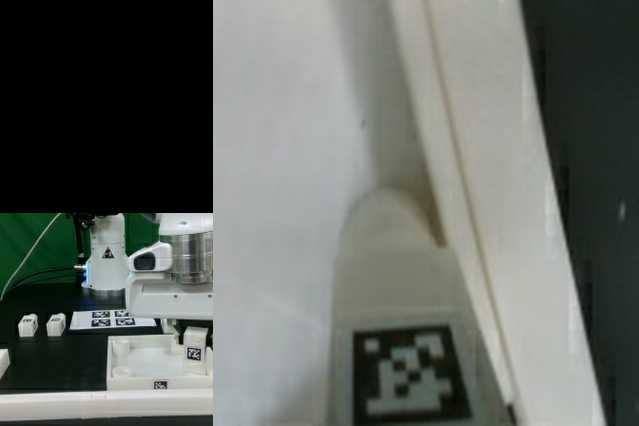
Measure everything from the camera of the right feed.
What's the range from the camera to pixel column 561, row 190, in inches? 6.1in
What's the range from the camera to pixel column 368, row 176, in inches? 5.5in
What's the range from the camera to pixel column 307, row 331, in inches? 5.7in
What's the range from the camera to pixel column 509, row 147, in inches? 4.7in
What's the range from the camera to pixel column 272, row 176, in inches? 5.4in
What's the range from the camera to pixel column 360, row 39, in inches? 5.3in
